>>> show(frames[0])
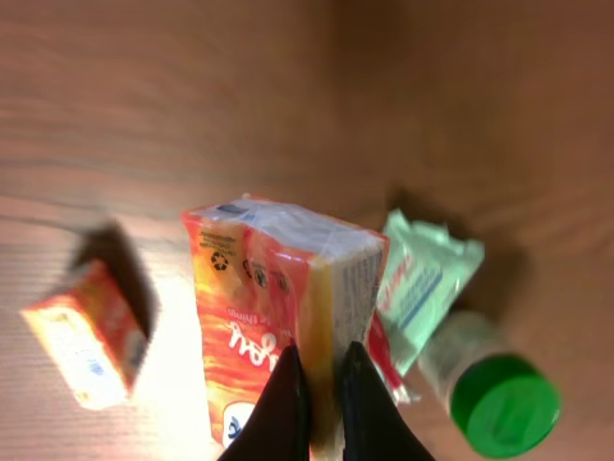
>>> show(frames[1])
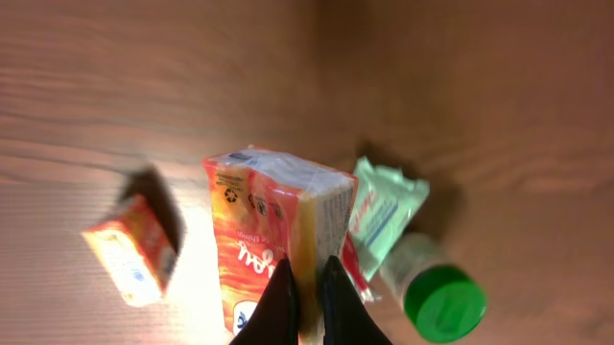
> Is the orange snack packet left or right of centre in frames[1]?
left
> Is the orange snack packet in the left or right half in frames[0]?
left
